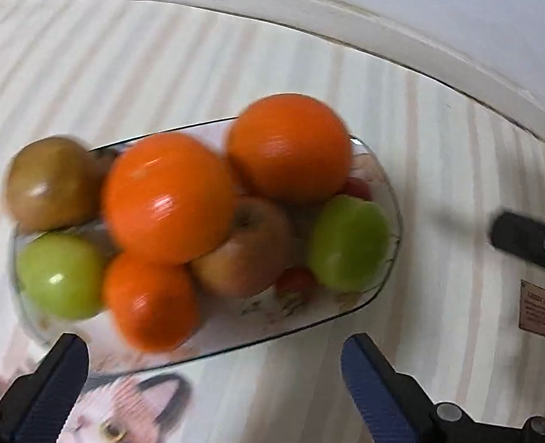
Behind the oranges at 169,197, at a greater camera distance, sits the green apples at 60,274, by 24 mm.
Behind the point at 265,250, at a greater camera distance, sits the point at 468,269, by 96 mm.
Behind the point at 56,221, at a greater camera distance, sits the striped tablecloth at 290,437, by 37 mm.
